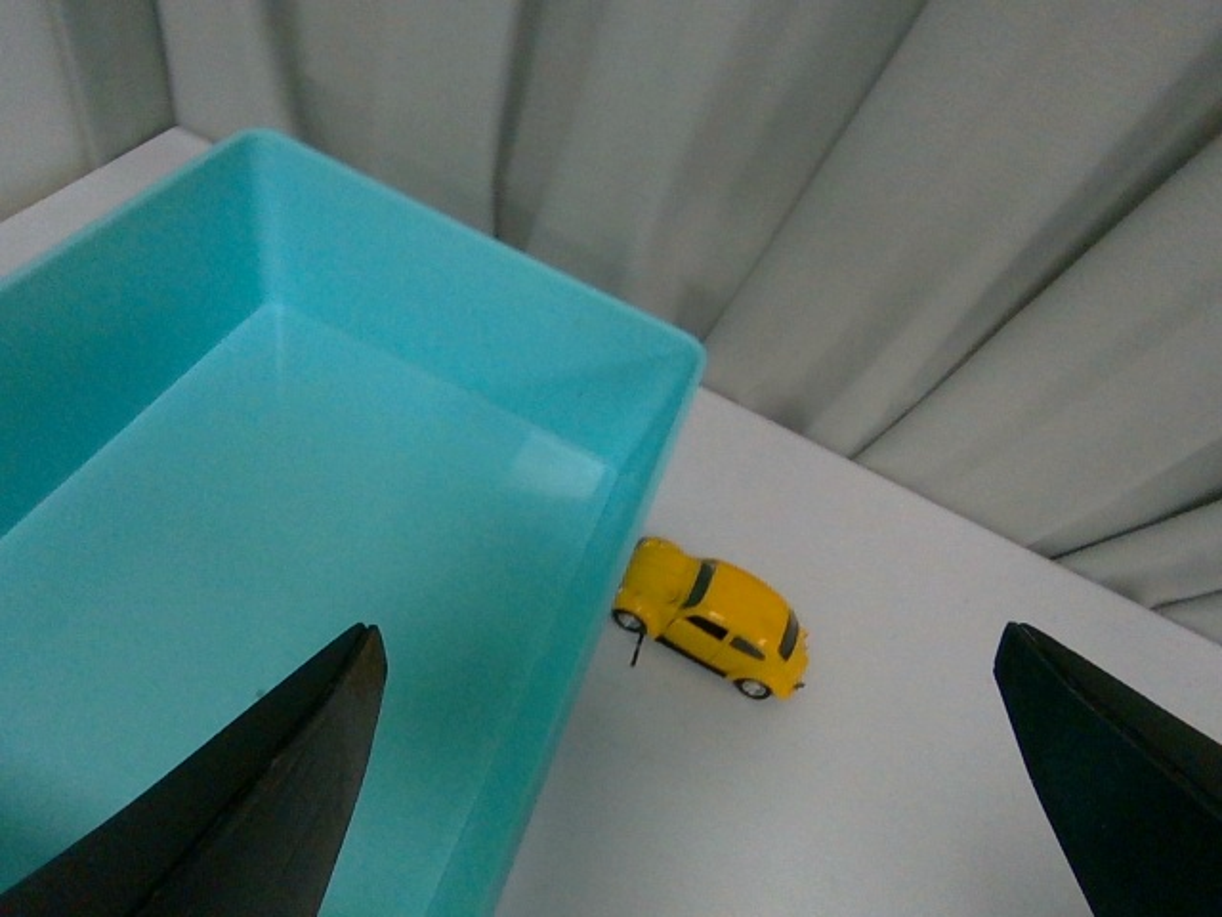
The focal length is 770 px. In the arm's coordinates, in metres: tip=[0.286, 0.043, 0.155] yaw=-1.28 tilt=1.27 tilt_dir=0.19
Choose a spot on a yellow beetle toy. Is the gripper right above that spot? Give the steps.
Yellow beetle toy: at (713, 616)
Going straight down, the gripper lands: below the picture
Error right in the picture ≈ 0.108 m
Error up in the picture ≈ 0.134 m
Picture right, in the arm's axes = (cos(yaw), sin(yaw)) = (cos(-1.28), sin(-1.28)) = (0.287, -0.958)
Picture up, in the arm's axes = (-sin(yaw), cos(yaw)) = (0.958, 0.287)
Move = error right × picture right + error up × picture up = 0.108 × (0.287, -0.958) + 0.134 × (0.958, 0.287) = (0.159, -0.065) m
Target = tip + move = (0.286, 0.043) + (0.159, -0.065) = (0.445, -0.022) m
Length of the move = √(0.159² + (-0.065)²) = 0.172 m
Lined up (within 0.02 m)? 0.172 ≥ 0.02, so no
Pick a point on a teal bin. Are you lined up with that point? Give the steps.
Teal bin: at (287, 554)
Going straight down, the gripper lands: below the picture
Error right in the picture ≈ -0.085 m
Error up in the picture ≈ 0.146 m
Picture right, in the arm's axes = (cos(yaw), sin(yaw)) = (cos(-1.28), sin(-1.28)) = (0.287, -0.958)
Picture up, in the arm's axes = (-sin(yaw), cos(yaw)) = (0.958, 0.287)
Move = error right × picture right + error up × picture up = -0.085 × (0.287, -0.958) + 0.146 × (0.958, 0.287) = (0.115, 0.123) m
Target = tip + move = (0.286, 0.043) + (0.115, 0.123) = (0.401, 0.166) m
Length of the move = √(0.115² + 0.123²) = 0.168 m
Lined up (within 0.02 m)? 0.168 ≥ 0.02, so no
